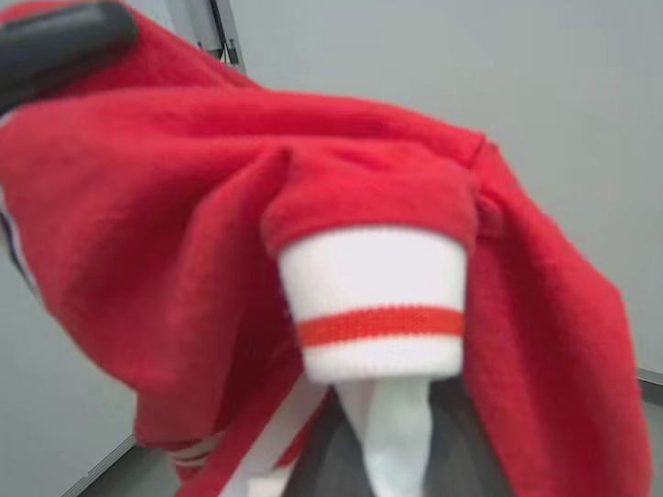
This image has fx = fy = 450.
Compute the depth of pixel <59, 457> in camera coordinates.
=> 0.555 m.
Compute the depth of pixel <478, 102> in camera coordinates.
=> 0.520 m.
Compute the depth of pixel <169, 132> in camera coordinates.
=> 0.092 m.
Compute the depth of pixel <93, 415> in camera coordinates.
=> 0.584 m.
